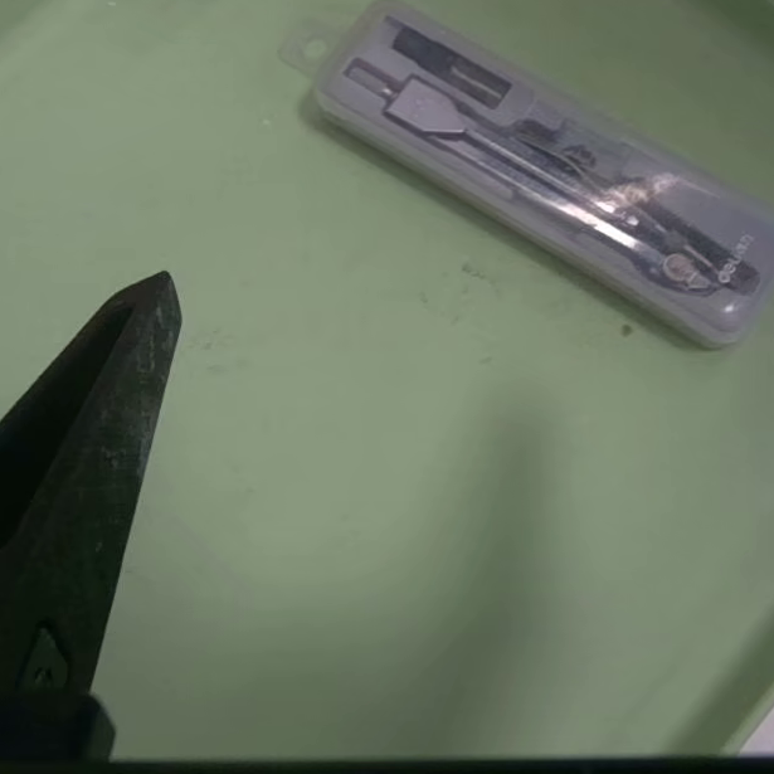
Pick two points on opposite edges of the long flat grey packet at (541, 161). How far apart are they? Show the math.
Actual size ≈ 3.7 cm
Opposite edges: (504, 224), (576, 103)
Size in pixels = sqrt((576 - 504)^2 + (224 - 103)^2) = 141 px
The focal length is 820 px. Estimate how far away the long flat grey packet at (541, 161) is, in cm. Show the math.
Depth = focal length * actual size / size in pixels = 820 * 3.7 / 141 = 21.5 cm
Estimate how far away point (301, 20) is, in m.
0.234
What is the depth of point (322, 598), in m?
0.189
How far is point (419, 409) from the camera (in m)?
0.201
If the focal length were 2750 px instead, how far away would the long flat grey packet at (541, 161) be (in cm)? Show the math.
Depth = focal length * actual size / size in pixels = 2750 * 3.7 / 141 = 72.2 cm
